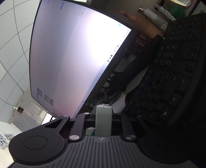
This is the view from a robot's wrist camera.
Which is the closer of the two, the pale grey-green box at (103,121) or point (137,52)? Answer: the pale grey-green box at (103,121)
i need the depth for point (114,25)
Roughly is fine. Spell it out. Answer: nineteen centimetres
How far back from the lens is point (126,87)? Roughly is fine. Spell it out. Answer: thirty-nine centimetres
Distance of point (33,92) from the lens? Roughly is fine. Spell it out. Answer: forty-eight centimetres
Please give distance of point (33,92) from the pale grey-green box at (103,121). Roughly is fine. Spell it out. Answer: fifty-eight centimetres
